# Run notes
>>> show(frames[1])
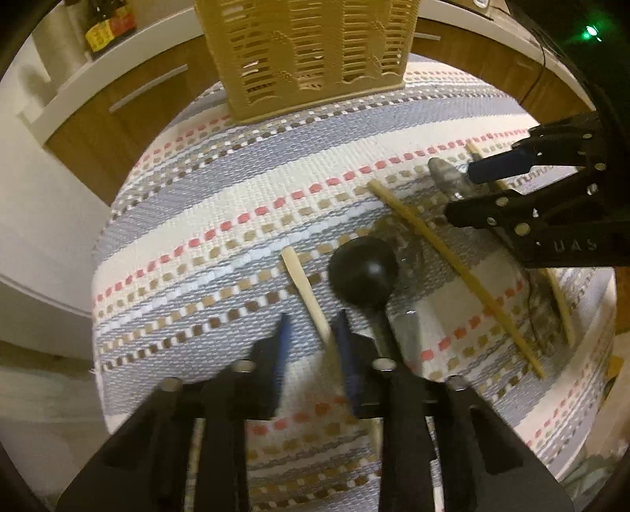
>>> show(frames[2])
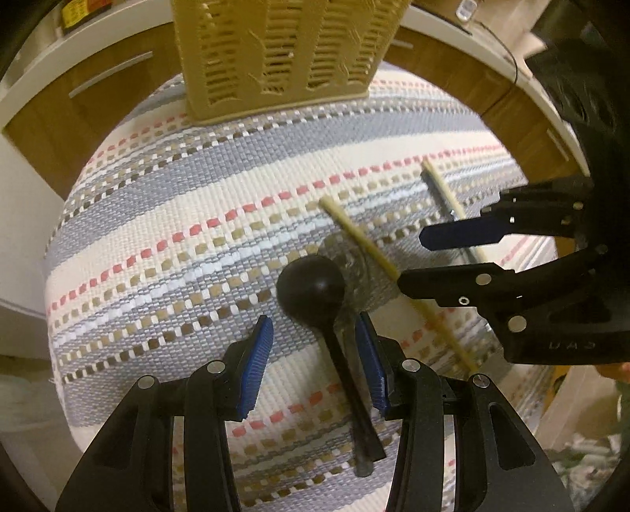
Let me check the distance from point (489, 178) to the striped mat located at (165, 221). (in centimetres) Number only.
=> 32.8
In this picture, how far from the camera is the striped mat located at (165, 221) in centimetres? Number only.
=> 14.2
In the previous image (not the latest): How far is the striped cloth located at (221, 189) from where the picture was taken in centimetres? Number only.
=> 16.4
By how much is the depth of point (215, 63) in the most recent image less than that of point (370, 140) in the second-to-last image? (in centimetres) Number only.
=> 5.6
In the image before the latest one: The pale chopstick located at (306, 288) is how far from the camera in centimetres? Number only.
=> 13.7
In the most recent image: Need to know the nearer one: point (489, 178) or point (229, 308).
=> point (229, 308)
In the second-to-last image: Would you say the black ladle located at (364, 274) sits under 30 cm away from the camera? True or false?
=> true
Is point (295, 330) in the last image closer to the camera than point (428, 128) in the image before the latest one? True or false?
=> true
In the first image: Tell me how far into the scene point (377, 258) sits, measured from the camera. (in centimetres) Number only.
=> 13.2
